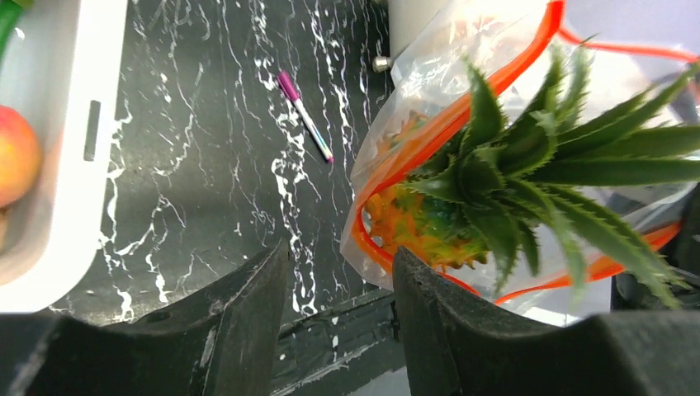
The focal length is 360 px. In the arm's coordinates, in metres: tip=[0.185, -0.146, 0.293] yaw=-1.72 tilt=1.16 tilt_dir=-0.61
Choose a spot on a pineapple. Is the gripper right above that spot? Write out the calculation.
Pineapple: pixel (492, 187)
Where the gripper would land: (139, 237)
Offset right in the image ≈ 0.040 m
Offset up in the image ≈ 0.024 m
Image right, in the arm's axes = (cos(yaw), sin(yaw)) = (cos(-1.72), sin(-1.72)) = (-0.149, -0.989)
Image up, in the arm's axes = (-sin(yaw), cos(yaw)) = (0.989, -0.149)
Move = offset right × image right + offset up × image up = 0.040 × (-0.149, -0.989) + 0.024 × (0.989, -0.149) = (0.018, -0.043) m
New position = tip + move = (0.185, -0.146) + (0.018, -0.043) = (0.203, -0.189) m
Length of the move = √(0.018² + (-0.043)²) = 0.047 m
Lined up (within 0.02 m)? 0.047 ≥ 0.02, so no
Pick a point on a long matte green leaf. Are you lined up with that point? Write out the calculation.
Long matte green leaf: pixel (606, 172)
Where the gripper would land: (139, 237)
Offset right in the image ≈ 0.054 m
Offset up in the image ≈ 0.027 m
Image right, in the arm's axes = (cos(yaw), sin(yaw)) = (cos(-1.72), sin(-1.72)) = (-0.149, -0.989)
Image up, in the arm's axes = (-sin(yaw), cos(yaw)) = (0.989, -0.149)
Move = offset right × image right + offset up × image up = 0.054 × (-0.149, -0.989) + 0.027 × (0.989, -0.149) = (0.019, -0.057) m
New position = tip + move = (0.185, -0.146) + (0.019, -0.057) = (0.204, -0.203) m
Length of the move = √(0.019² + (-0.057)²) = 0.060 m
Lined up (within 0.02 m)? 0.060 ≥ 0.02, so no
